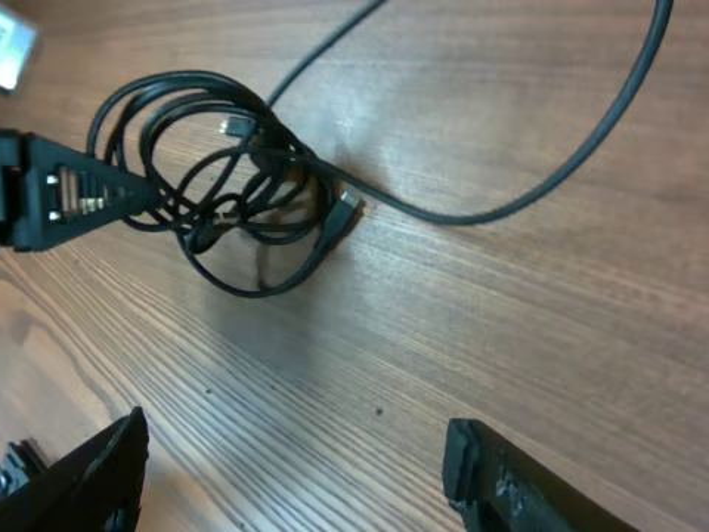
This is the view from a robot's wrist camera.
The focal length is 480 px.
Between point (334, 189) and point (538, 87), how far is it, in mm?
Straight line: 138 millimetres.
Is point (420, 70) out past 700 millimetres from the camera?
No.
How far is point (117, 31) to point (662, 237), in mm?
549 millimetres or so.
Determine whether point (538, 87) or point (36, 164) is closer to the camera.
Point (36, 164) is nearer the lens.
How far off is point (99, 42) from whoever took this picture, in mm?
The camera is 525 millimetres from point (99, 42).
